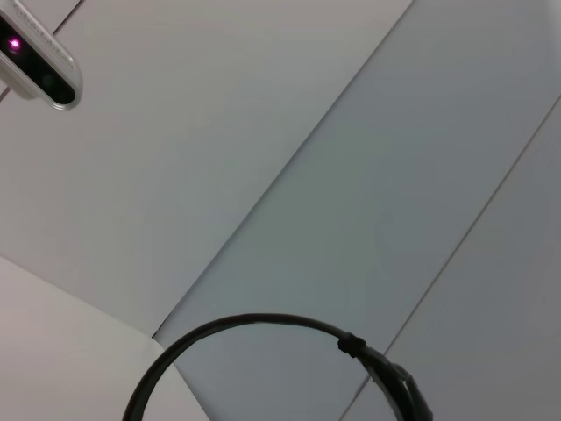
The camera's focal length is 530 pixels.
Q: What distance separates pixel (461, 46) from the camera (centimeters)? Tell me briefly.
A: The range from the camera to pixel (461, 46) is 80 cm.
Q: Let me know the depth of pixel (402, 72). Give it in centimeters. Tell me briefly.
A: From the lens, pixel (402, 72) is about 86 cm away.
Q: i need the depth for pixel (128, 276)
Give it in centimeters. Tell me briefly.
A: Pixel (128, 276) appears at a camera distance of 86 cm.
Q: Estimate the camera's range to pixel (151, 97). Give it in centimeters. Tell me briefly.
A: Pixel (151, 97) lies at roughly 79 cm from the camera.
Q: What depth would a depth sensor at the camera report for pixel (539, 323) (centimeters)? Tell me briefly.
A: Looking through the camera, pixel (539, 323) is about 52 cm away.
